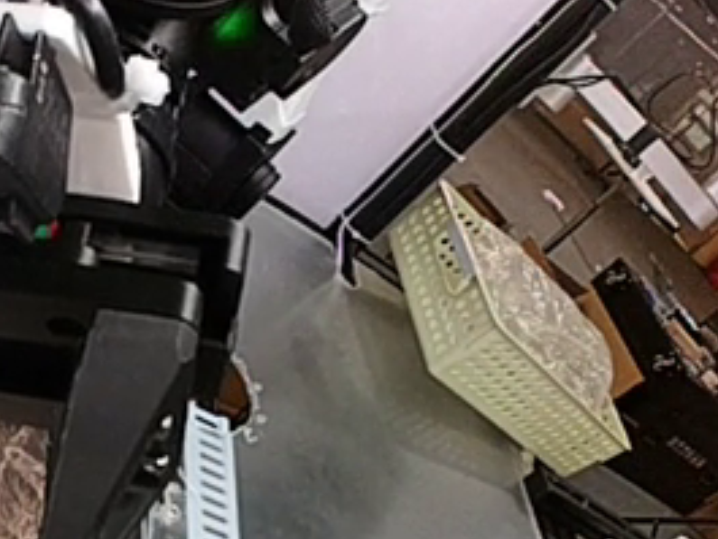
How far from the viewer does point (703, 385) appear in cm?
344.3

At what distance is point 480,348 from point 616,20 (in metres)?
0.32

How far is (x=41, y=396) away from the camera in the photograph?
208mm

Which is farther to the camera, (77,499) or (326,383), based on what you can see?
(326,383)

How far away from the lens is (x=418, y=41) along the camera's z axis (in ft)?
2.70

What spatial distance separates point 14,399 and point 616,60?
2.423ft

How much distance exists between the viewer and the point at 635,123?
84.6 cm

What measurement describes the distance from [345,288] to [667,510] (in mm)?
3306

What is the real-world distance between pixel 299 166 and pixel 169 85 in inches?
25.67

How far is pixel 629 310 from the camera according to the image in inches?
143.11

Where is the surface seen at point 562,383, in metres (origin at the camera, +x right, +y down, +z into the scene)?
(0.194, 0.103, 0.867)

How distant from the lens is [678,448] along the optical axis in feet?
11.77

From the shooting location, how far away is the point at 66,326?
181 mm

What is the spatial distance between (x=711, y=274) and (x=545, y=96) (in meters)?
3.76

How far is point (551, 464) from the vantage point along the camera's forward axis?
930mm

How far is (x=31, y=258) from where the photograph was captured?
17.7cm

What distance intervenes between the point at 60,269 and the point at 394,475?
55.7cm

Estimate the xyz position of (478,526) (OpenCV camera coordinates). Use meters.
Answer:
(0.103, 0.210, 0.755)

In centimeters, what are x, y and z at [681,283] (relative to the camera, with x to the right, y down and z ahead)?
(153.5, 2.7, 427.0)
